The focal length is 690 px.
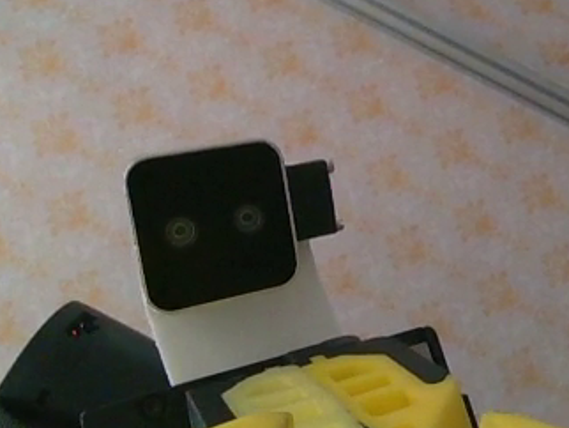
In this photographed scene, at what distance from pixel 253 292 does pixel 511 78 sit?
74.9cm

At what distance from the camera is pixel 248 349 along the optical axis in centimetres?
19.2

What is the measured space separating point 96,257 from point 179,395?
2.195 ft

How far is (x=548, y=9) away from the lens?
2.367 feet

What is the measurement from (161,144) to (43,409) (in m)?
0.63

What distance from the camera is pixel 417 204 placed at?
0.84m

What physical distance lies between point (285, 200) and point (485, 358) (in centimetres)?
67.9

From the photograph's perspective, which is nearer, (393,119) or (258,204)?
(258,204)

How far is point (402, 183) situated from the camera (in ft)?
2.78

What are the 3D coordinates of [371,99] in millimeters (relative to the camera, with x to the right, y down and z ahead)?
(112, -145, 867)

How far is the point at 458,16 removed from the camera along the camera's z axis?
0.82m

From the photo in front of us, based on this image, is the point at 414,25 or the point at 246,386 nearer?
the point at 246,386

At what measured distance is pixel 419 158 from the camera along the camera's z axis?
85.4 cm

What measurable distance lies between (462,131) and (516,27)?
0.15m

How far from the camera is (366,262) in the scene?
82.7cm

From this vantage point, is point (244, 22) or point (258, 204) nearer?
point (258, 204)

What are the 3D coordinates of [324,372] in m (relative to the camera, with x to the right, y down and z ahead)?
(0.010, 0.036, 0.161)

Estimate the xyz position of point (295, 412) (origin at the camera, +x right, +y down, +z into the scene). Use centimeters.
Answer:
(0.3, 3.8, 13.6)

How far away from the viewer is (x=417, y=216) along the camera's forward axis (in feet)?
2.75

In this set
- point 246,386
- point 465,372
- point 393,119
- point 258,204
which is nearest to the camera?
point 246,386

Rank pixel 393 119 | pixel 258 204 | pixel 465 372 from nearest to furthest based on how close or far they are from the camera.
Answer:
pixel 258 204 < pixel 465 372 < pixel 393 119

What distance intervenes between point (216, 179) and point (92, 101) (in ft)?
2.34

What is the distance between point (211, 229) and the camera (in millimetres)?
191
